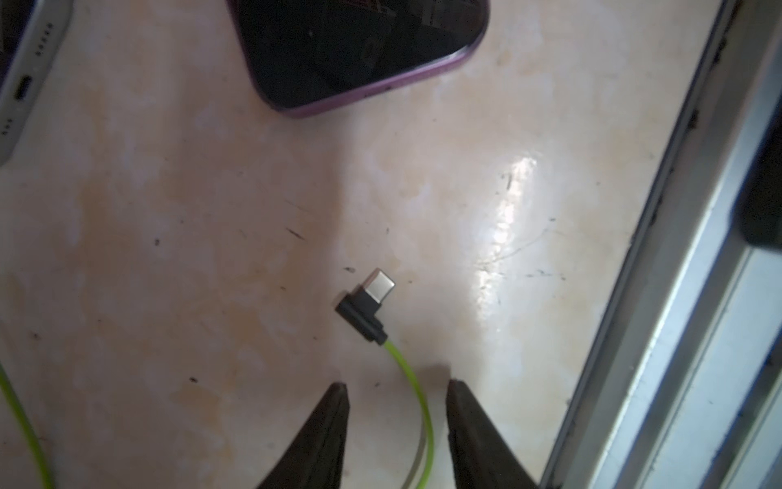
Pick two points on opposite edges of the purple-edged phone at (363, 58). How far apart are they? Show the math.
True span: about 6.6 cm
Opposite edges: (244, 58), (465, 58)
Span in the image = 465 - 244 = 221 px
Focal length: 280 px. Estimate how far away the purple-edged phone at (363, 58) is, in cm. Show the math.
Distance from the camera = focal length * true span / span in the image = 280 * 6.6 / 221 = 8.4 cm
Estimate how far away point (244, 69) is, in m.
0.087
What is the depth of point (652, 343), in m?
0.096
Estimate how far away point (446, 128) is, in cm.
8.7
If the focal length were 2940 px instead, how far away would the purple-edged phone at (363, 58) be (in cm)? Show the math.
Distance from the camera = focal length * true span / span in the image = 2940 * 6.6 / 221 = 87.8 cm
